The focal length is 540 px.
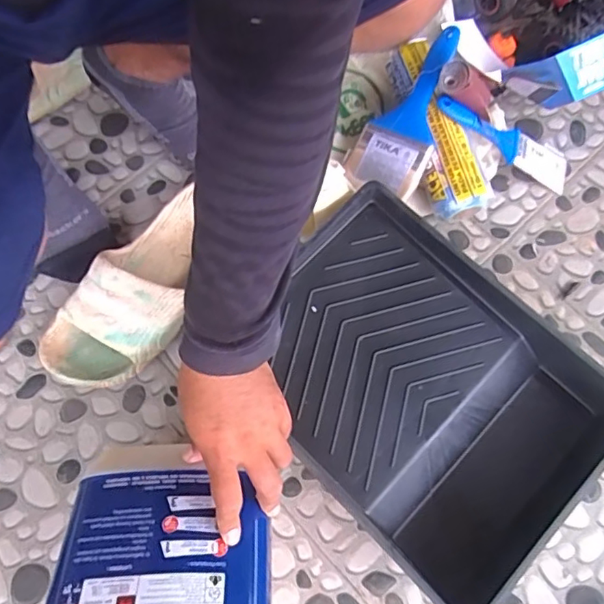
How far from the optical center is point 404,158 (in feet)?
2.066

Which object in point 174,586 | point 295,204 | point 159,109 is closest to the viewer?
point 295,204

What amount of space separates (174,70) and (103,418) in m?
0.391

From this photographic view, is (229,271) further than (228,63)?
Yes

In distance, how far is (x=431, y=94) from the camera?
2.051 feet

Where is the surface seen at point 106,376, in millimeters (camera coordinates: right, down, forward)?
(-218, 83, 604)

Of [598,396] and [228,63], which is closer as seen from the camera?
[228,63]

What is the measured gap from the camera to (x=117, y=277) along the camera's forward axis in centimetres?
57.1

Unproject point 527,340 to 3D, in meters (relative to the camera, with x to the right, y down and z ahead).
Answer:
(0.249, 0.043, 0.592)

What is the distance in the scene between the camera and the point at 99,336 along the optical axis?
23.18 inches

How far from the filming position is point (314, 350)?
591 millimetres

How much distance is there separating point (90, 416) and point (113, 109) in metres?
0.419

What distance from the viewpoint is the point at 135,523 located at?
1.492 feet

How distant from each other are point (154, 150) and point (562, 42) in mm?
552

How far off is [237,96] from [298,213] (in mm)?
89

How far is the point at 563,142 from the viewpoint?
69.6cm

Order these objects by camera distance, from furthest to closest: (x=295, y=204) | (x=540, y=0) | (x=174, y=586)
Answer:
1. (x=540, y=0)
2. (x=174, y=586)
3. (x=295, y=204)

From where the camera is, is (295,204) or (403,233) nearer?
(295,204)

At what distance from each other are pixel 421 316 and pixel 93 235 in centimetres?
40.5

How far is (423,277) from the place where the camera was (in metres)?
0.615

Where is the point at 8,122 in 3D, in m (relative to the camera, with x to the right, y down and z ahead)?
(-0.189, -0.116, 0.345)

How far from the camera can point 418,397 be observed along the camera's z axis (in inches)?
22.77

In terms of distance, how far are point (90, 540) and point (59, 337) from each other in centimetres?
25.4
